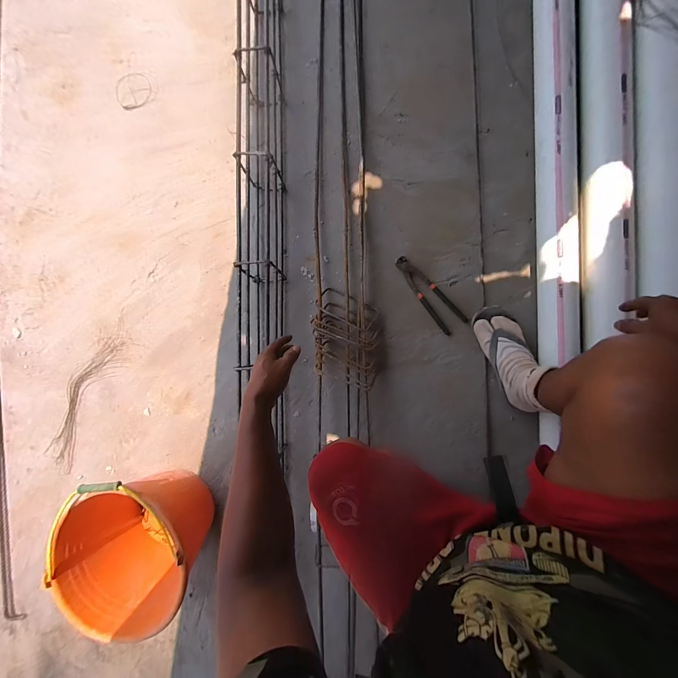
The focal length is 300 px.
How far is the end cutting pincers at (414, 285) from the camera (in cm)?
77.0
